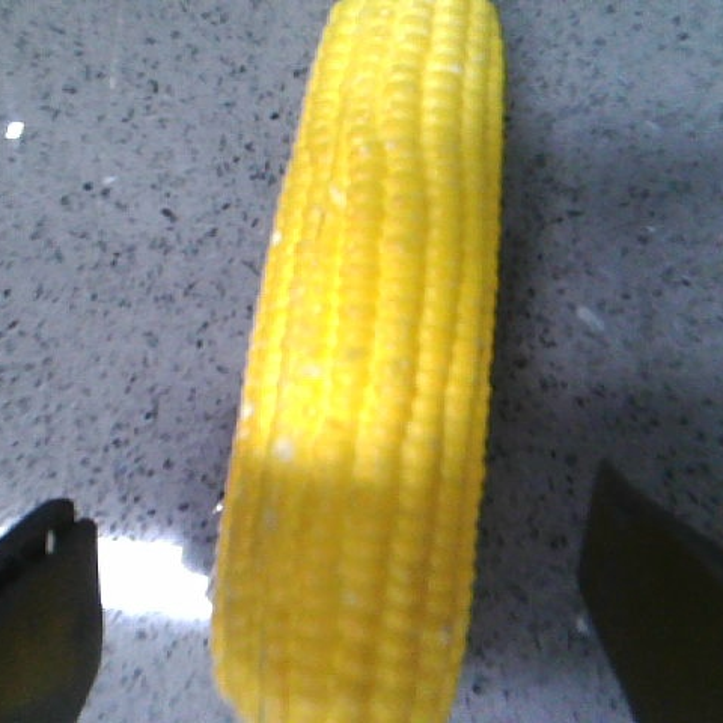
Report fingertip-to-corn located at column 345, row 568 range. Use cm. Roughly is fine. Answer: 2
